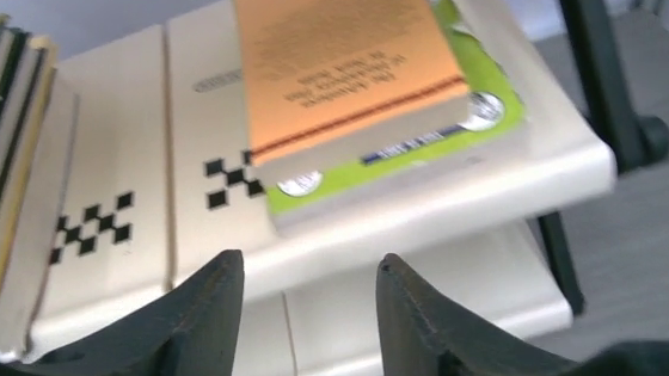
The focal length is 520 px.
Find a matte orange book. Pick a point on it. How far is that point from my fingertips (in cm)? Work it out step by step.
Where the fingertips would meet: pixel (307, 263), depth ≈ 14.9 cm
Matte orange book: pixel (354, 78), depth ≈ 25.3 cm
Ahead = object depth - fingertip depth = 25.3 - 14.9 = 10.4 cm
Right of the fingertips ≈ 2.1 cm
Down from the fingertips ≈ -7.8 cm
Distance = sqrt(ahead^2 + right^2 + down^2) = sqrt(10.4^2 + 2.1^2 + (-7.8)^2) = 13.2 cm
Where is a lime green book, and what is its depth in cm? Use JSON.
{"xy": [413, 161], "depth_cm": 24.2}
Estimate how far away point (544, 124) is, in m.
0.258
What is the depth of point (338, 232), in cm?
25.8
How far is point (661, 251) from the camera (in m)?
0.433
